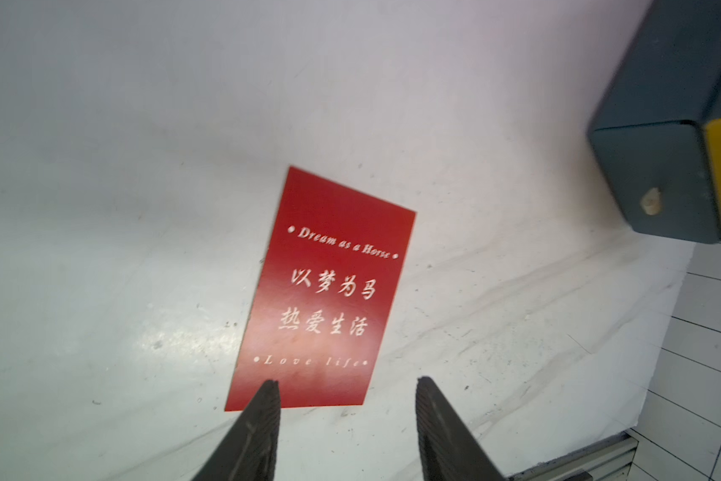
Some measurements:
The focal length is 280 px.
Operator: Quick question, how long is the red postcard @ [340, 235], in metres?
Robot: 0.138
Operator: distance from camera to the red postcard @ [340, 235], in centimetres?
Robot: 18.0
